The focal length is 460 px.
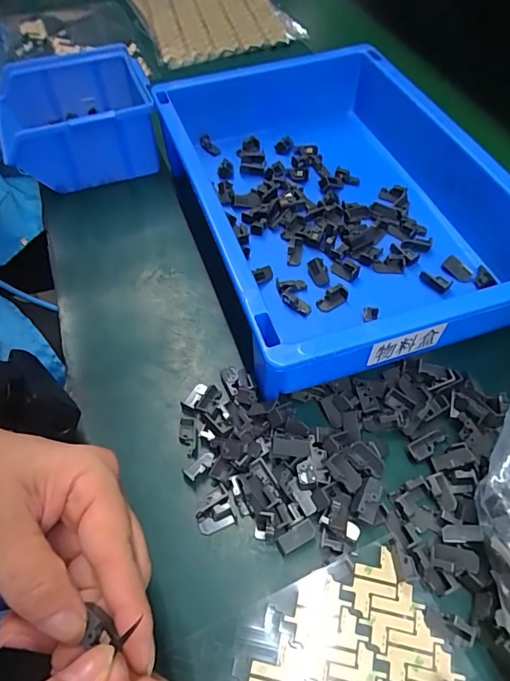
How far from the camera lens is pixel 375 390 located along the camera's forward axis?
0.977 ft

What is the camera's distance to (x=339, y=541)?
239 millimetres

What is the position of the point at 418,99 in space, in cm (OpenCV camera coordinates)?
(13.0, -19.1, 37.8)

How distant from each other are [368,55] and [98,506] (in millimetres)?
438

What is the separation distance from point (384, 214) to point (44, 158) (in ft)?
0.95

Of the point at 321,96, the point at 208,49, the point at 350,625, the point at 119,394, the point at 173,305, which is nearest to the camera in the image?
the point at 350,625

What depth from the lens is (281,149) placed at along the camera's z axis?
43.0 cm

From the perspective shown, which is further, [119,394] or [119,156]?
[119,156]

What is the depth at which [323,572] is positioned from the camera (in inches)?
9.09

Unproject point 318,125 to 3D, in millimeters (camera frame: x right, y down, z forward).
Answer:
(62, -210, 465)

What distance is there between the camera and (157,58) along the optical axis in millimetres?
580

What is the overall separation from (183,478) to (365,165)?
0.34 meters

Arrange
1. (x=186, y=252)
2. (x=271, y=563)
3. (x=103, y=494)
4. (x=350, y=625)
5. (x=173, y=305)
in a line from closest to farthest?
(x=103, y=494), (x=350, y=625), (x=271, y=563), (x=173, y=305), (x=186, y=252)

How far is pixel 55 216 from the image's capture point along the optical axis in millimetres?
411

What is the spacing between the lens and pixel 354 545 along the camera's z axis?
0.24 meters

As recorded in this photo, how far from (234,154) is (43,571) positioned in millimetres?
377

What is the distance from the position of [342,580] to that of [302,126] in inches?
16.14

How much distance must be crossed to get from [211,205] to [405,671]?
0.29m

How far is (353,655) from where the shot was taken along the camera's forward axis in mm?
213

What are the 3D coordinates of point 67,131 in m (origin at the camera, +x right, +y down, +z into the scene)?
(-0.153, -0.169, 0.383)

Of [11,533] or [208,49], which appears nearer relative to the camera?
[11,533]

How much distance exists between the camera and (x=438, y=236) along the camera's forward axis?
377 millimetres
